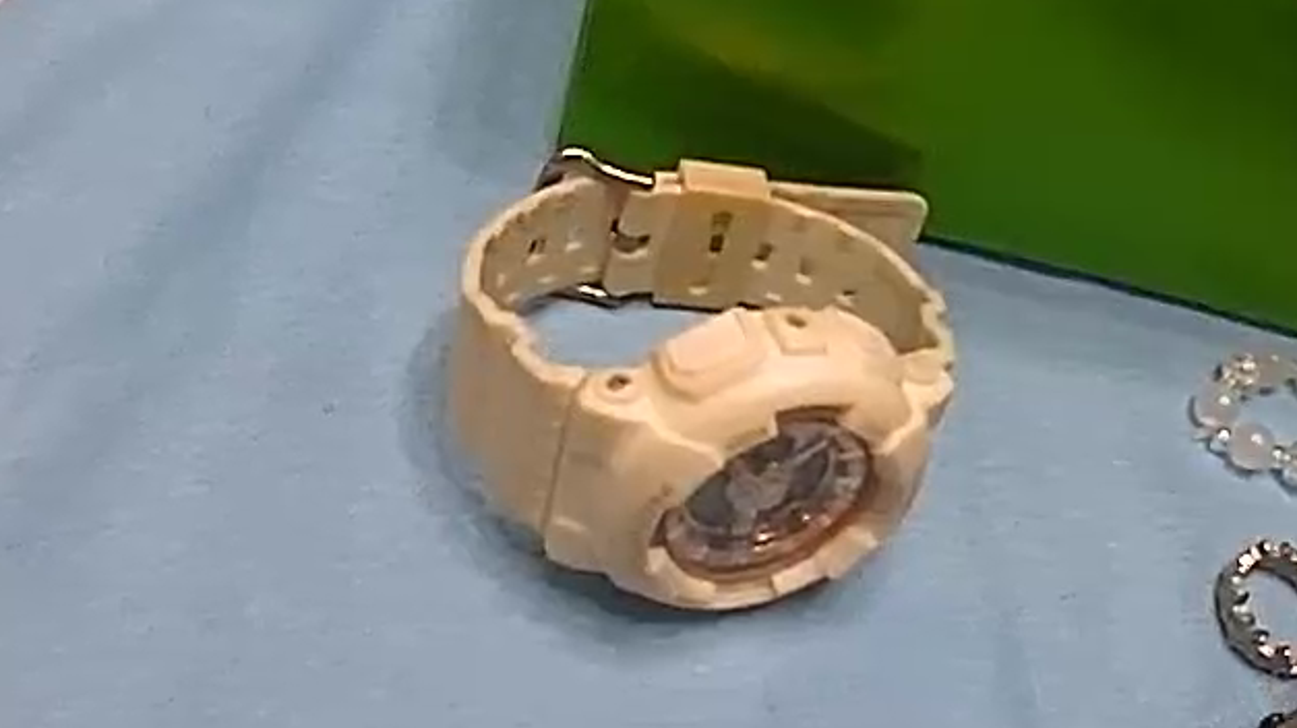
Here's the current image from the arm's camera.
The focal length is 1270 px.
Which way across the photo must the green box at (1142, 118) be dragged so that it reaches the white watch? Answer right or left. left
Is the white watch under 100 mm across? yes
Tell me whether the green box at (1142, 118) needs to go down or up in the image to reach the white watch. down
